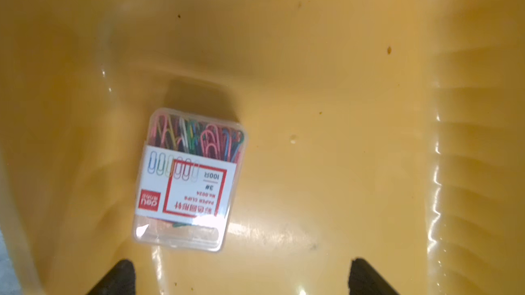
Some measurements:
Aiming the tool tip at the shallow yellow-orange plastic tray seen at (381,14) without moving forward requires 3.5 inches to the right and 2.5 inches up.
